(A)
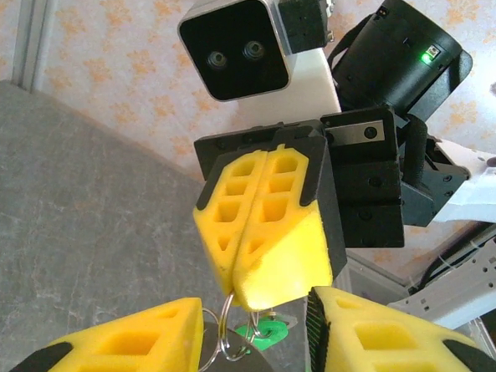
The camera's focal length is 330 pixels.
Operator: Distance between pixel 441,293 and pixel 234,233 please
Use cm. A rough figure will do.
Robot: 46 centimetres
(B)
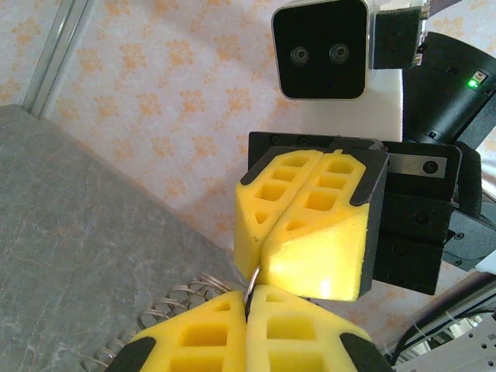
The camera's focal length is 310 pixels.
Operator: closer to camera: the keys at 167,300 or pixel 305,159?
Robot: pixel 305,159
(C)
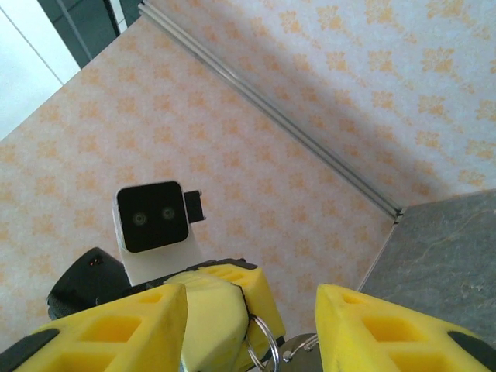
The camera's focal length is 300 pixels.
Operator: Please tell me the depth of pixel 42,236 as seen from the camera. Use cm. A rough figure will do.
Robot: 72 centimetres
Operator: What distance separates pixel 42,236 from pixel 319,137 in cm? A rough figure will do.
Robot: 76 centimetres
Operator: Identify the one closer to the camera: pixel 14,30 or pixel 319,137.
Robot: pixel 319,137
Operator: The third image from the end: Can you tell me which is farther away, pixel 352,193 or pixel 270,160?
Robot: pixel 352,193
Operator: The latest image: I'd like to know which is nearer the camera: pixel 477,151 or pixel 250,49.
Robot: pixel 477,151
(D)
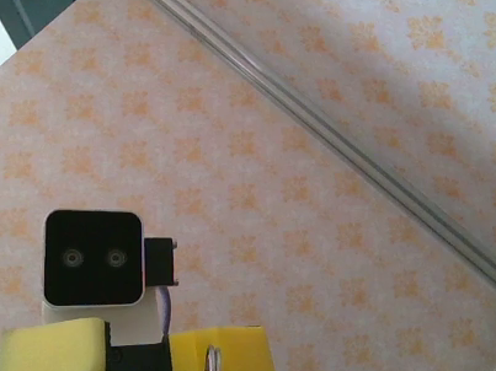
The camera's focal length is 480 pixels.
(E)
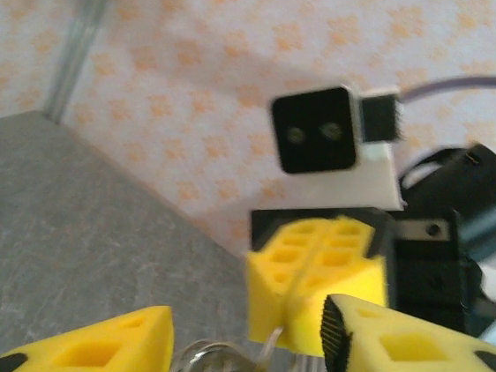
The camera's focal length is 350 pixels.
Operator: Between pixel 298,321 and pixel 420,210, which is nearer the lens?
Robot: pixel 298,321
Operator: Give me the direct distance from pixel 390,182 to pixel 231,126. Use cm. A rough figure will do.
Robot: 53 centimetres
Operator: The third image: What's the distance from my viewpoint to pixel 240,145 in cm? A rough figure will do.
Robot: 87 centimetres
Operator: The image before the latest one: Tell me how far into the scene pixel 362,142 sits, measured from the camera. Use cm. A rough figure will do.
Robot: 85 centimetres
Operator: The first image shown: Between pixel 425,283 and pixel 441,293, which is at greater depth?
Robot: pixel 425,283
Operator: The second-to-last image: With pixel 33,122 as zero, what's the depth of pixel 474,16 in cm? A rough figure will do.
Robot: -27 centimetres
